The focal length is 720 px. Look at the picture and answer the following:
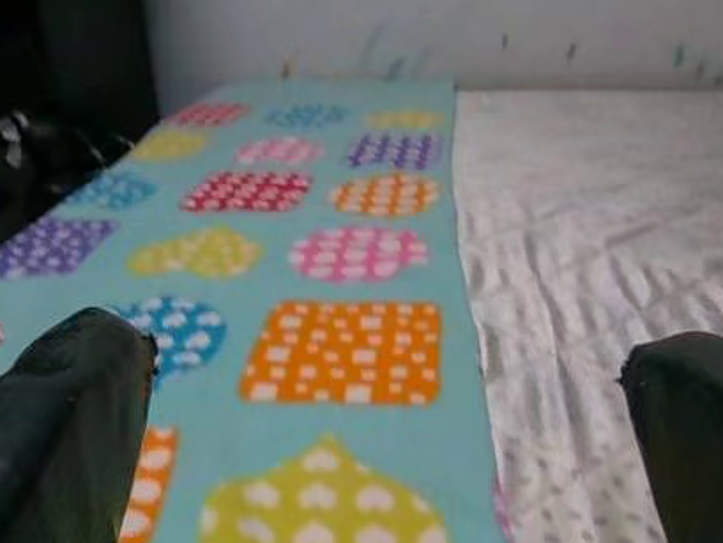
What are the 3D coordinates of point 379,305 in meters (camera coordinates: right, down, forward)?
(0.014, 0.028, 0.570)

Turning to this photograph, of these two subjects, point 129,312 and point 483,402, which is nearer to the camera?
point 483,402

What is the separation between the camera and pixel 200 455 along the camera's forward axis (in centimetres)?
40.7

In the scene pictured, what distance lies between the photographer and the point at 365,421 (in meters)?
0.43

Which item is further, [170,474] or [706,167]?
[706,167]

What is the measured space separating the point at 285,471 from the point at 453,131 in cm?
74.1

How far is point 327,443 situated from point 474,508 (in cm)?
9.5

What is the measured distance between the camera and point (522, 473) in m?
0.40

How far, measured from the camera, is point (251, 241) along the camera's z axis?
2.279ft

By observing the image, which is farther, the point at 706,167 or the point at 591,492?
the point at 706,167

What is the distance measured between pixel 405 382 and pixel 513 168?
1.594ft

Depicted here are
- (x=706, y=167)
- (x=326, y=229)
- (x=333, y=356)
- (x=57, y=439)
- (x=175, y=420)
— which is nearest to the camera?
(x=57, y=439)

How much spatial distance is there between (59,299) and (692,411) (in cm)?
58.2

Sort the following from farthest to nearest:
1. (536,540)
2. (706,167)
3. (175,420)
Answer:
(706,167), (175,420), (536,540)

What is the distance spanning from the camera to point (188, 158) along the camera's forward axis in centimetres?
94.0

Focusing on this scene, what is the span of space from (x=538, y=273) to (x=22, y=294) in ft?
1.45

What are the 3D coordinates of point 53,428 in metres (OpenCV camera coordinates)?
(-0.029, 0.015, 0.066)

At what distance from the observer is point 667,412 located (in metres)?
0.09

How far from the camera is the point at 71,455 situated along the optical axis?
0.225 ft

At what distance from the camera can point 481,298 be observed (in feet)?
1.93

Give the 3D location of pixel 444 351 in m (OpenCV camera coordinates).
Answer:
(0.058, 0.057, 0.508)

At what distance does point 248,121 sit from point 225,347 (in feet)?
2.13

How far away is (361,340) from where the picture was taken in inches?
20.54
